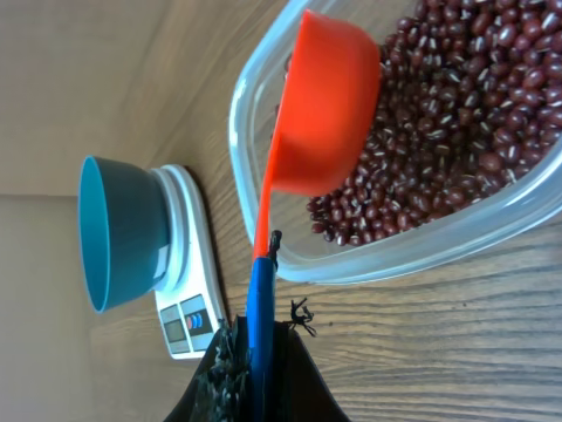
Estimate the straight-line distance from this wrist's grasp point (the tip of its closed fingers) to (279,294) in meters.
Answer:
0.216

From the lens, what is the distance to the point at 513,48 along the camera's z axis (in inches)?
5.51

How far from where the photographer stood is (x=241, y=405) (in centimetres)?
6.0

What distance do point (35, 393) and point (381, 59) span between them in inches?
45.38

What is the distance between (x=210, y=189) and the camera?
1.315 feet

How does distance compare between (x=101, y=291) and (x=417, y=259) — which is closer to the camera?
(x=417, y=259)

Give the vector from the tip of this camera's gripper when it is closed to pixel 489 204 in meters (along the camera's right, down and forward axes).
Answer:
(0.061, -0.036, 0.011)

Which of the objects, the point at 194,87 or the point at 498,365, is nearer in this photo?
the point at 498,365

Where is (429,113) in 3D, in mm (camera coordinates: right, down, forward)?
(65, -43, 168)

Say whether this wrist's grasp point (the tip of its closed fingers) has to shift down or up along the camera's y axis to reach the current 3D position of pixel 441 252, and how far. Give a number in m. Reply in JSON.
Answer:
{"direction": "up", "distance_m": 0.022}

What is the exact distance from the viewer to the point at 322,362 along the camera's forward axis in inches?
10.62

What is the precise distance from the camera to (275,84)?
0.196 meters

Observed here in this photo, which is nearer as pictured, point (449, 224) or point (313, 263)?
point (449, 224)

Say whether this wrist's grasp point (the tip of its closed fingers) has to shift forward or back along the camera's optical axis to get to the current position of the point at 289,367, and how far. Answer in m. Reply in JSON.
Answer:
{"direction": "back", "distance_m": 0.024}

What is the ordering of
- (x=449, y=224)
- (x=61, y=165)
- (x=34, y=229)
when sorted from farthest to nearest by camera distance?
(x=34, y=229) → (x=61, y=165) → (x=449, y=224)

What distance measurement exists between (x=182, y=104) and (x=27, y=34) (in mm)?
237

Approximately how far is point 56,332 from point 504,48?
1174 mm

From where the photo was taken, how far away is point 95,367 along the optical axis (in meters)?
0.960

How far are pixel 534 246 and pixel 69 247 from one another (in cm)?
116.7

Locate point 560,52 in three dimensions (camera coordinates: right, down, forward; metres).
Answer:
(0.092, -0.052, 0.127)

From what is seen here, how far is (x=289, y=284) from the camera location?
0.297 m

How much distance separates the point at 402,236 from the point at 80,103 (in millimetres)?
687

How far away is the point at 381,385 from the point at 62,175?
3.069ft

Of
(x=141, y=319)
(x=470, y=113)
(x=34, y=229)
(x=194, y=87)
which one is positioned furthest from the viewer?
(x=34, y=229)

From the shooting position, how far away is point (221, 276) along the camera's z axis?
386 mm

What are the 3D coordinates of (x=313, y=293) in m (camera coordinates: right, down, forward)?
(0.023, 0.059, 0.276)

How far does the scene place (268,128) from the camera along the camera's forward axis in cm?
21.2
